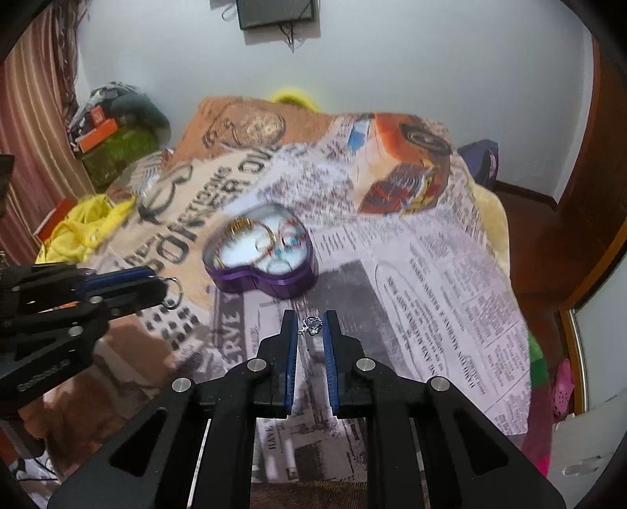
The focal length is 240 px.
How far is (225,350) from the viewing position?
0.173 metres

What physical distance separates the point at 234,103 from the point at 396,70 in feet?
3.077

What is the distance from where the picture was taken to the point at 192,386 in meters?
0.062

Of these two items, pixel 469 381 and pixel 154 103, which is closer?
pixel 469 381

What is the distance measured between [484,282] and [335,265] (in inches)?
5.98

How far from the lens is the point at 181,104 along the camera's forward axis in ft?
3.929

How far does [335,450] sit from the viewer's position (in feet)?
0.365

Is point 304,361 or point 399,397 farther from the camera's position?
point 304,361

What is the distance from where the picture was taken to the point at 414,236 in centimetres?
23.4

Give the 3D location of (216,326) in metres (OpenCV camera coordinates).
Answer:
(-0.075, 0.057, 0.190)

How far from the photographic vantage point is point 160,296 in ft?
0.433

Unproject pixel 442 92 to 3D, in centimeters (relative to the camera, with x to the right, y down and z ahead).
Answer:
(74.0, -90.6, 92.3)

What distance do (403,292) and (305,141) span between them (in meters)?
0.434

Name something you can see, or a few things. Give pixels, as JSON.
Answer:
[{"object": "clear stone", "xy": [312, 325]}]

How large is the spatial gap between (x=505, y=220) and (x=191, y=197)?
53.3 centimetres

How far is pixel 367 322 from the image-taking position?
0.177m

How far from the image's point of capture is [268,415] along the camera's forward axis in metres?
0.063

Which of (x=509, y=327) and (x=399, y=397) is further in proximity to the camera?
(x=509, y=327)
